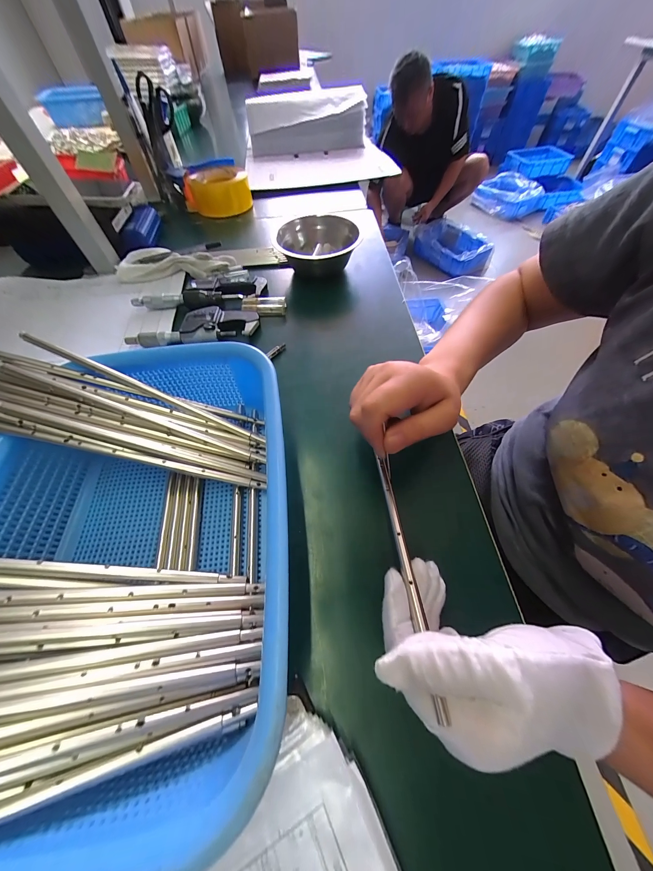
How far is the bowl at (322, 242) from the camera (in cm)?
42.5
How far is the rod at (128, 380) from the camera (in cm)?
24.1
